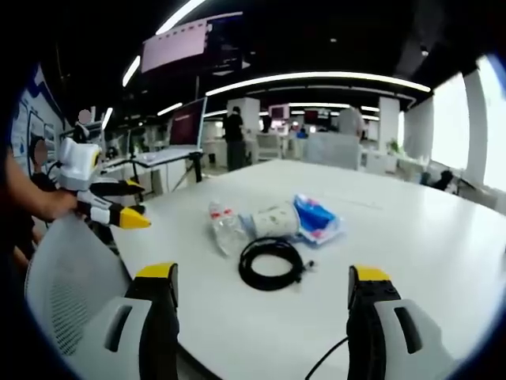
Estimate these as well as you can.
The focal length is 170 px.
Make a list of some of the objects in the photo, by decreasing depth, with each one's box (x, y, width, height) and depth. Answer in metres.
computer monitor: [269, 104, 20, 16], 3.289 m
computer monitor: [304, 108, 27, 19], 3.052 m
gray mesh chair: [256, 134, 26, 27], 2.866 m
green potted plant: [387, 139, 13, 16], 2.504 m
gray mesh chair: [303, 132, 58, 38], 1.245 m
computer monitor: [168, 97, 39, 52], 0.720 m
white desk: [132, 147, 70, 20], 0.585 m
blue plastic packet: [293, 195, 49, 50], 0.342 m
white paper cup: [251, 202, 49, 36], 0.305 m
clear plastic bottle: [209, 201, 41, 55], 0.305 m
coiled black cable: [239, 238, 76, 53], 0.303 m

